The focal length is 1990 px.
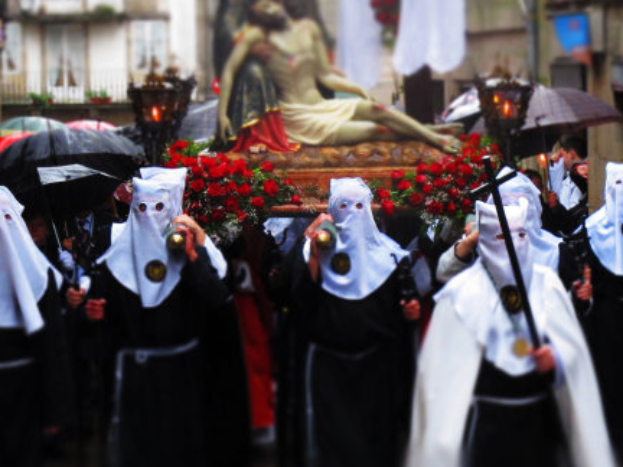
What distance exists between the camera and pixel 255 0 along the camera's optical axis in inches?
572

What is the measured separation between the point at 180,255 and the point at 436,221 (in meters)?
2.87

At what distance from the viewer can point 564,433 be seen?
8.02m

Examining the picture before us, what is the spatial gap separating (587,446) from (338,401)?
233 centimetres

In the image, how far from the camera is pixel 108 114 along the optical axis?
1864cm

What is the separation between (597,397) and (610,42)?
32.1ft

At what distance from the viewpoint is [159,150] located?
580 inches

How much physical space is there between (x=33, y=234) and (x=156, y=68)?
248 inches

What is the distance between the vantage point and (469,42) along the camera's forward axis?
635 inches

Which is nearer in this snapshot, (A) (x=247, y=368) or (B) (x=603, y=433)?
(B) (x=603, y=433)

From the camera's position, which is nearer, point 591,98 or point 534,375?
point 534,375

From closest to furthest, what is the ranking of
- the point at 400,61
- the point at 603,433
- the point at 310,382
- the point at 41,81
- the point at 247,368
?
the point at 603,433, the point at 310,382, the point at 247,368, the point at 400,61, the point at 41,81

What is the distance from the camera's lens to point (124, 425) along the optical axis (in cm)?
998

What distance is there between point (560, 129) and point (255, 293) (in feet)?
14.4

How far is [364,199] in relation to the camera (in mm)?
10490

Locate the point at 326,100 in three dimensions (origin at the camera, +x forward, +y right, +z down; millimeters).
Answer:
(14486, 110, -971)

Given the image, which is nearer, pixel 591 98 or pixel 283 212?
pixel 283 212

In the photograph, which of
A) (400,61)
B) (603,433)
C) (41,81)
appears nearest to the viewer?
(603,433)

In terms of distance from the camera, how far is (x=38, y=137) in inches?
578

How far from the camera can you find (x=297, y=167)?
13.6 metres

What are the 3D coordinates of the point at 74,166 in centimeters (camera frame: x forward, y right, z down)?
(1342, -160, -45)

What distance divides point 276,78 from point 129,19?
12.3 ft

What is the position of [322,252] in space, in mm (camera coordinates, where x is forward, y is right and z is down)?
(10250, 56, 100)
